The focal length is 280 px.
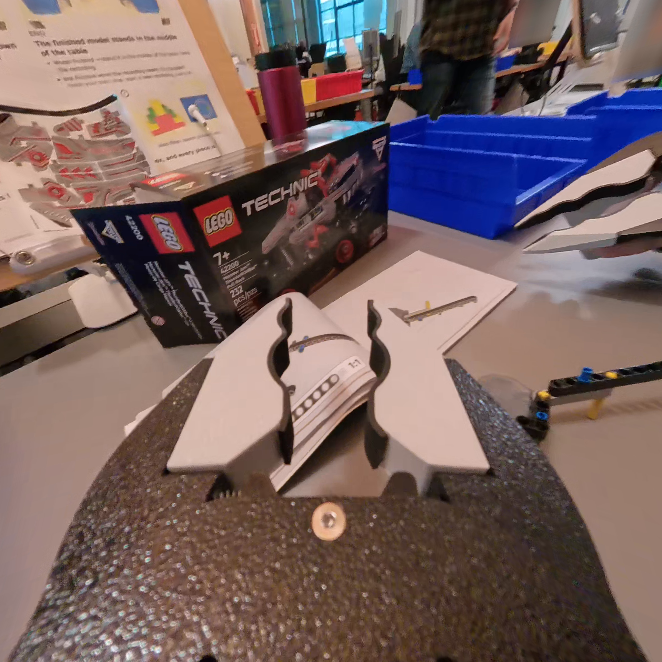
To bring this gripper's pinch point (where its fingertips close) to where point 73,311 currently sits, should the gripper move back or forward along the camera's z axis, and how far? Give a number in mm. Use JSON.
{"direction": "forward", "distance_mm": 207}

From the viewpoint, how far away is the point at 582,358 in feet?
0.732

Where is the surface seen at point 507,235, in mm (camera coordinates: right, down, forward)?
(239, -130, 376)

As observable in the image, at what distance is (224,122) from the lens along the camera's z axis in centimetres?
31.5

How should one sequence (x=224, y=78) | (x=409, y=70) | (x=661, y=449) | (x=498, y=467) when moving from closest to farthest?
(x=498, y=467) → (x=661, y=449) → (x=224, y=78) → (x=409, y=70)

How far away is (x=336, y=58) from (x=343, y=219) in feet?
18.584

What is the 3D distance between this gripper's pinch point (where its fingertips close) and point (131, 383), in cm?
22.4

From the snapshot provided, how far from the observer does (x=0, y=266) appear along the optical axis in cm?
23.6

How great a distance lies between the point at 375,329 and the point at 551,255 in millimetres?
340

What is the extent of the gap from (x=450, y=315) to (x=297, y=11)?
7.393 metres

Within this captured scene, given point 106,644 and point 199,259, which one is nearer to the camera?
point 106,644

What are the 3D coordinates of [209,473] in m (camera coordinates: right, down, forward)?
(-0.027, 0.031, 0.062)

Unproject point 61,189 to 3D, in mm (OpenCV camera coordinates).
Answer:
(-237, -125, 244)

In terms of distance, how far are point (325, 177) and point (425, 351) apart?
24.0 cm

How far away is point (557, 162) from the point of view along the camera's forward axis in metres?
0.419

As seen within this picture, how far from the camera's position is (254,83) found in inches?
69.14

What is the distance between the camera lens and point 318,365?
20.0 cm

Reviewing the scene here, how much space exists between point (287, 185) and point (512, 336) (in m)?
0.241

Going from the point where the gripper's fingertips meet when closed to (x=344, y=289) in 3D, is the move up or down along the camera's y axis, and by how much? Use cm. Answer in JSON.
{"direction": "up", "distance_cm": 3.4}

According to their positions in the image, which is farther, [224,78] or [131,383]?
[224,78]

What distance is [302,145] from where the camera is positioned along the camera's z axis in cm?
27.0

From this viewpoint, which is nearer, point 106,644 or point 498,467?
point 106,644

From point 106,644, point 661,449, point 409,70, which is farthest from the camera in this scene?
point 409,70

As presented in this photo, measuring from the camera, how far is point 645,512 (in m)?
0.149

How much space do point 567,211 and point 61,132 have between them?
1.538 ft

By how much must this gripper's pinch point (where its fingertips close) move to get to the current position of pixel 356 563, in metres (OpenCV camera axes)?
(0.004, 0.052, -0.108)

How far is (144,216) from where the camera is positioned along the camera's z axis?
197mm
